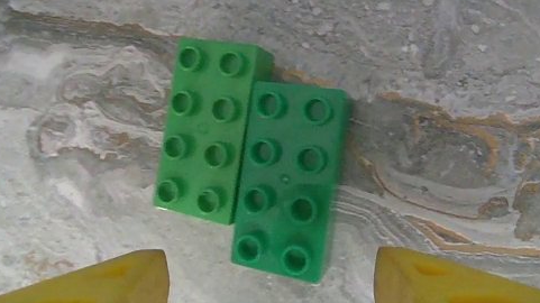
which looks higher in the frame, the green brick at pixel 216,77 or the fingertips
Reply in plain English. In the frame, the green brick at pixel 216,77 appears higher than the fingertips.
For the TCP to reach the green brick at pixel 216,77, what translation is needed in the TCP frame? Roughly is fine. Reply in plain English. The displacement from the fingertips to the green brick at pixel 216,77 in the end-effector frame is 19 millimeters to the left, 13 millimeters up and 77 millimeters forward.
